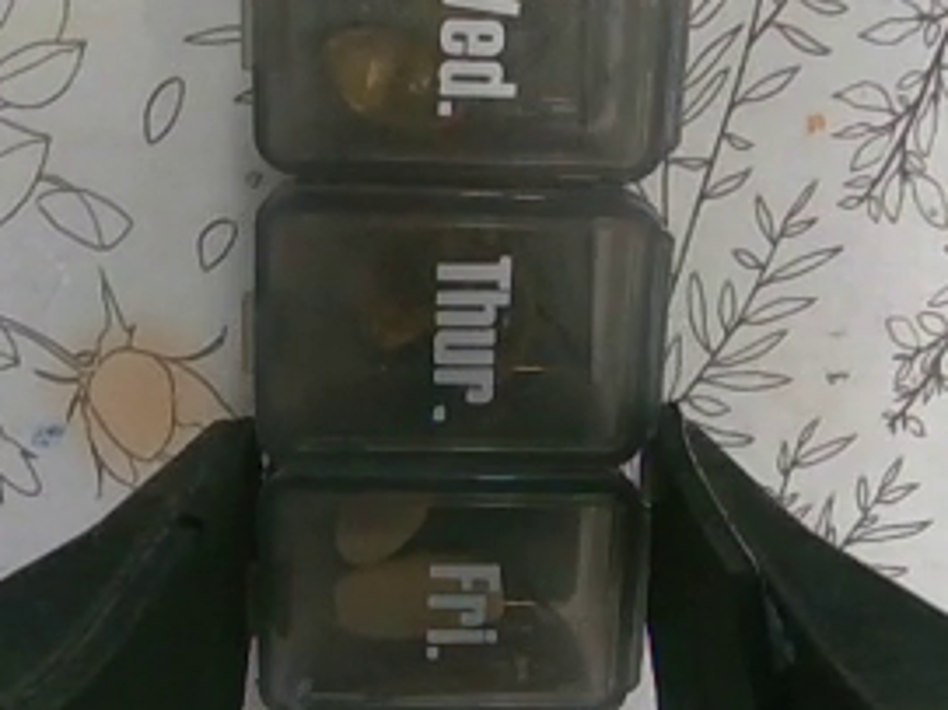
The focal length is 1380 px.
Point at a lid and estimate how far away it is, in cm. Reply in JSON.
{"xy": [460, 29], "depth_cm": 12.3}
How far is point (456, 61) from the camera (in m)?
0.124
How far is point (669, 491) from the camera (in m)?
0.127
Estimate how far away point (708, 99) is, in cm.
15.0
